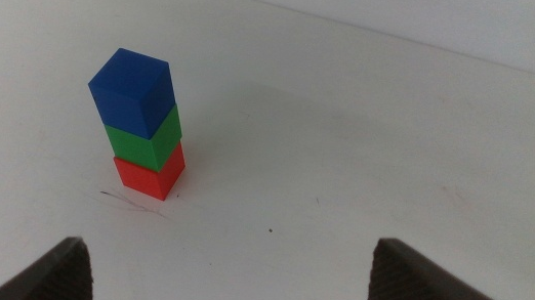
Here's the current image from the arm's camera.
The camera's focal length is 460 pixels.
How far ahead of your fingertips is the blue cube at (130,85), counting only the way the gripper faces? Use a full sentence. The forward distance from the fingertips along the approach axis to the blue cube at (130,85) is 0.259 m.
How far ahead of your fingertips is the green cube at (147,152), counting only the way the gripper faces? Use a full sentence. The forward distance from the fingertips along the approach axis to the green cube at (147,152) is 0.290 m.
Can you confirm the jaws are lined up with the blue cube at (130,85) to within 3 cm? No.
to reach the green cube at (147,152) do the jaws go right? No.
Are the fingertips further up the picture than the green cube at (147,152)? No.
